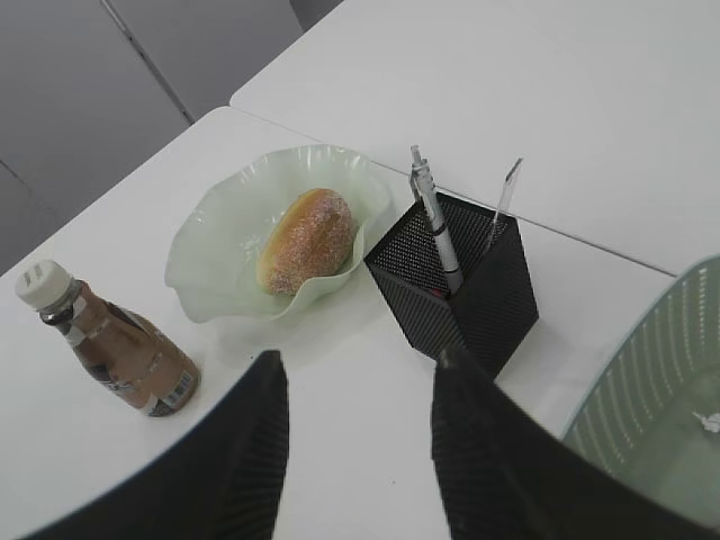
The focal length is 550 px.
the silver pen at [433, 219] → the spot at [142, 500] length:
319 millimeters
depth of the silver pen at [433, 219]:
373 millimeters
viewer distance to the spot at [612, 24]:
614 millimeters
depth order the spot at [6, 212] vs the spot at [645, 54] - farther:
the spot at [6, 212]
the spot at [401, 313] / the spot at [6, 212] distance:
1165 millimeters
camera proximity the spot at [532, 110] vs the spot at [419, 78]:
the spot at [532, 110]
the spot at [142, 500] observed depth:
67 millimeters
